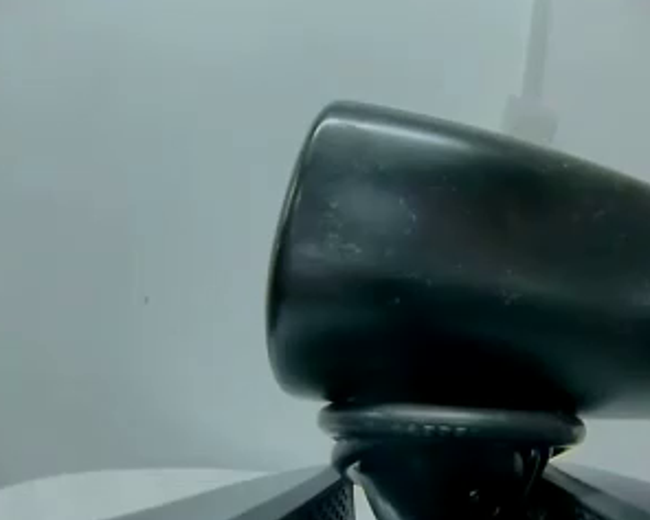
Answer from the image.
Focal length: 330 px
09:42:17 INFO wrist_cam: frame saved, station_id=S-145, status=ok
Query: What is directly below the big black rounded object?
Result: A black ring-shaped rim is directly below it.
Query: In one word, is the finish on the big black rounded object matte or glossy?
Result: Glossy
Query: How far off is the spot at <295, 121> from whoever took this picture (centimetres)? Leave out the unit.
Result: 49.9
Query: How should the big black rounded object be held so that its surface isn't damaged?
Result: Gently but firmly, without scraping it
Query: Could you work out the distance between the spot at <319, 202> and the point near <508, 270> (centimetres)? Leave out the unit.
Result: 4.6
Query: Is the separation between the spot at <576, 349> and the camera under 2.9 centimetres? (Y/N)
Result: N.
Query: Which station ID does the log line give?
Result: S-145
